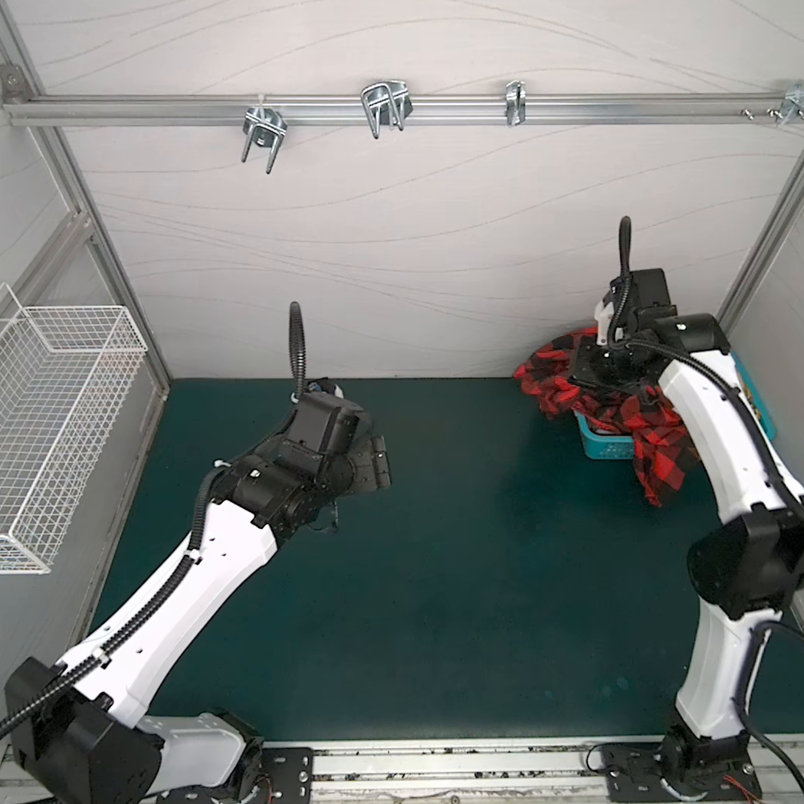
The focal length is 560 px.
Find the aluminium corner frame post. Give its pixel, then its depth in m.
(14, 79), 0.785 m
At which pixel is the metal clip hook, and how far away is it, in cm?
(516, 109), 80.6 cm
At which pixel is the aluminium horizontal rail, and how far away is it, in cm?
(20, 107), 78.8 cm
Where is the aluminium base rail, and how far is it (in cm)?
(356, 782), 76.1 cm
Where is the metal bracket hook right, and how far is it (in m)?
(797, 101), 0.787 m
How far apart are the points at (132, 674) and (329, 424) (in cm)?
26.9
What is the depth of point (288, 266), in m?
1.066
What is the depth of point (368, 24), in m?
0.773
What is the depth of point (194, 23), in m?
0.769
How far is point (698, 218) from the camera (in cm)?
99.6
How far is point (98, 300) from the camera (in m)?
1.037
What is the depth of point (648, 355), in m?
0.621
